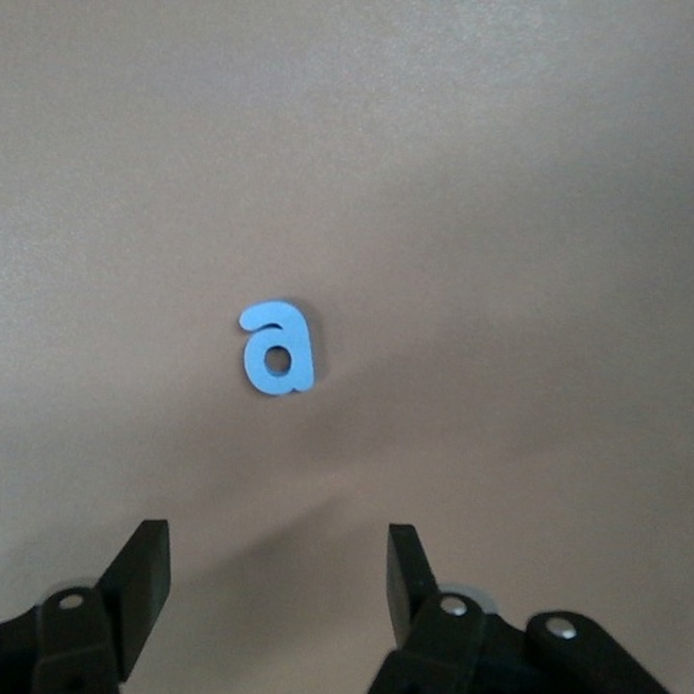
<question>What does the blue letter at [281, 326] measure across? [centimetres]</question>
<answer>approximately 2.3 cm</answer>
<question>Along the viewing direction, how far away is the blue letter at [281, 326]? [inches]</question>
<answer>approximately 7.8 in</answer>
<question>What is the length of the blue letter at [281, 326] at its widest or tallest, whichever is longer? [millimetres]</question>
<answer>approximately 34 mm</answer>
